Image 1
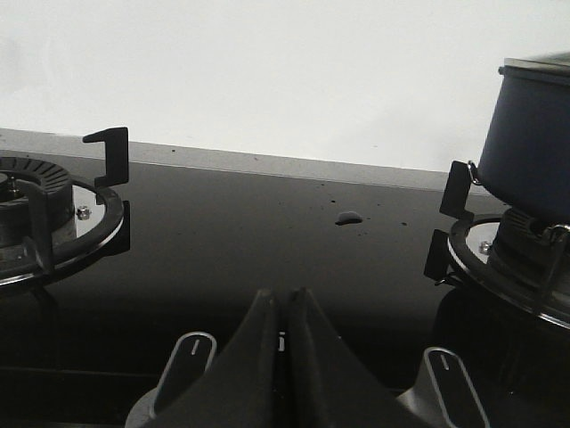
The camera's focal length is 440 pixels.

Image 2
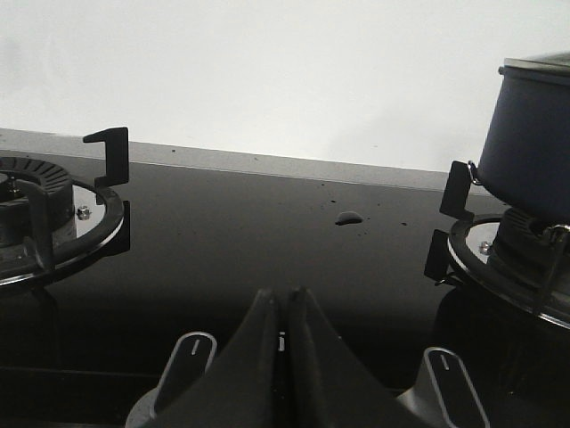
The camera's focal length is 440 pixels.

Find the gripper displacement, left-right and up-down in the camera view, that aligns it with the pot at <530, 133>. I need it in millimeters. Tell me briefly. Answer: About 156 mm right and 12 mm up.
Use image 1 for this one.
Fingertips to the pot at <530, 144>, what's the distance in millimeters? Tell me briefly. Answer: About 232 mm straight-line.
